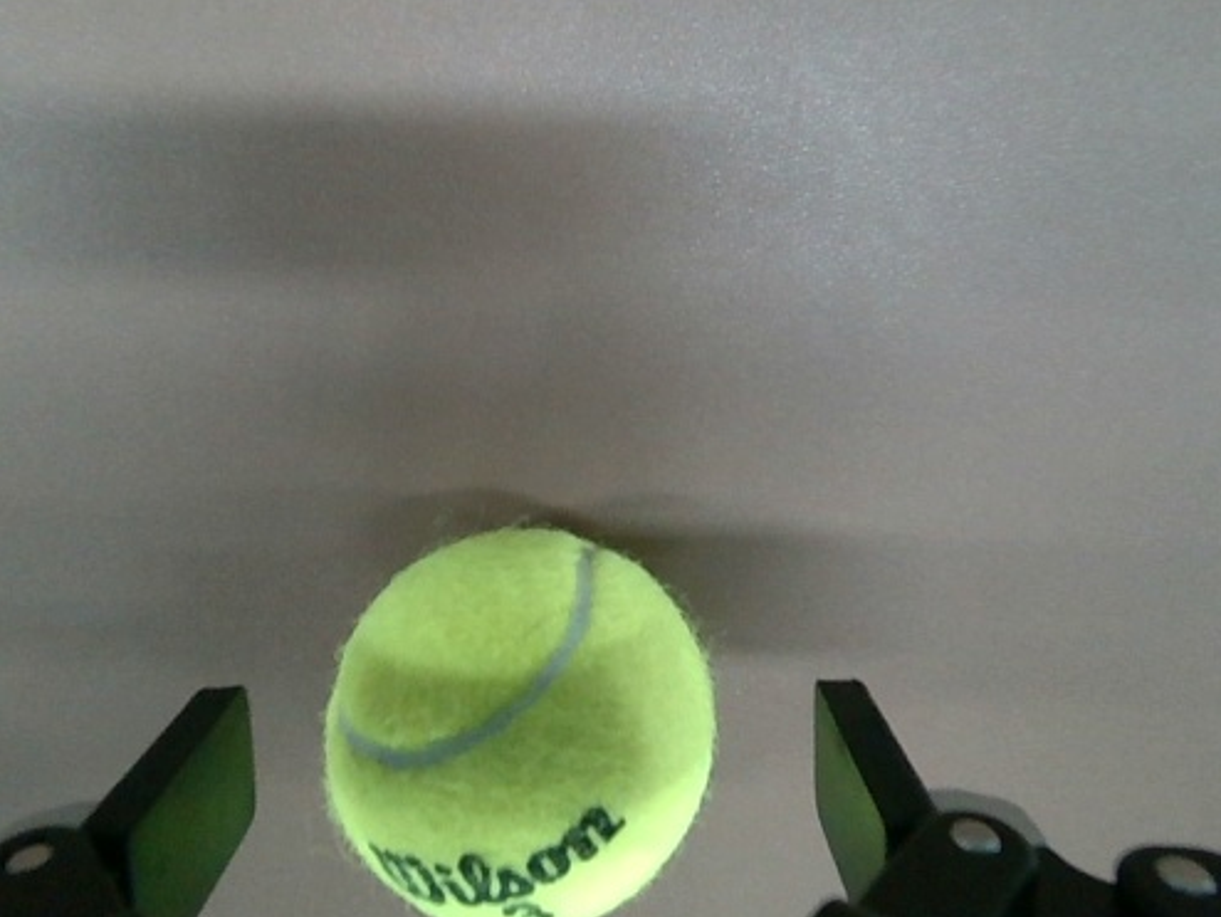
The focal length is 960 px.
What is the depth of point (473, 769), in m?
0.141
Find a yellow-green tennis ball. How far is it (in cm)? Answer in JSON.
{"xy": [522, 718], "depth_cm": 14.4}
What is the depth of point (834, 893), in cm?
21.6
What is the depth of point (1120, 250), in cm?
18.9
